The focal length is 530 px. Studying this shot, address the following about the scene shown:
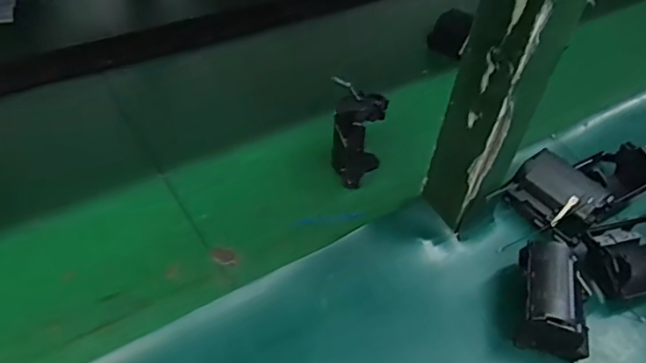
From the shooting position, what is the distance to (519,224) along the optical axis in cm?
42.4

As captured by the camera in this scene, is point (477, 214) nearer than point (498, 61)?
No

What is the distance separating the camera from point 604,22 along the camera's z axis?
1.025 metres

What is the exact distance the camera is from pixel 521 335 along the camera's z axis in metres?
0.362

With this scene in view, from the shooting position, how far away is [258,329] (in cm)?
33.9

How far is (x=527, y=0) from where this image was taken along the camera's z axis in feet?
0.921

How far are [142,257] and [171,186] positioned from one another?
0.227ft

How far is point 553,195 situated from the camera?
1.372 feet

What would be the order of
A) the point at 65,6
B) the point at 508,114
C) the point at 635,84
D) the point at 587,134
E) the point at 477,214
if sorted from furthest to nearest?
the point at 635,84, the point at 65,6, the point at 587,134, the point at 477,214, the point at 508,114

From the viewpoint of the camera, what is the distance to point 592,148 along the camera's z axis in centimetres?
51.1

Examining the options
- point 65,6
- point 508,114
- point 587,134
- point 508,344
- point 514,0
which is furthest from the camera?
point 65,6

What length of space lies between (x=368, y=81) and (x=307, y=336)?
38.9 cm

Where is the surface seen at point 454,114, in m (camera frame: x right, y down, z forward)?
(0.088, -0.045, 0.358)

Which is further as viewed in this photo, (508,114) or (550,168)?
(550,168)

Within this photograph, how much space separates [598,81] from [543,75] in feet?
3.010

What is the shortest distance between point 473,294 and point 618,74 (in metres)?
0.868

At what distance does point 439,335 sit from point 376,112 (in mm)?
171

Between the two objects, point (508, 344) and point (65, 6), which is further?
point (65, 6)

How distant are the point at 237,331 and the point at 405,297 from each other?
0.390 ft

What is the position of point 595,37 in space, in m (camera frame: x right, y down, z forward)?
(0.546, -0.289, 1.066)

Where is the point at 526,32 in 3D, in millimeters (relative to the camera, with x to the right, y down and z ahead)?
(110, -81, 288)

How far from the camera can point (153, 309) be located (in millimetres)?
361

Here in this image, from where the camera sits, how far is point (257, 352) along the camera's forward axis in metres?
0.329
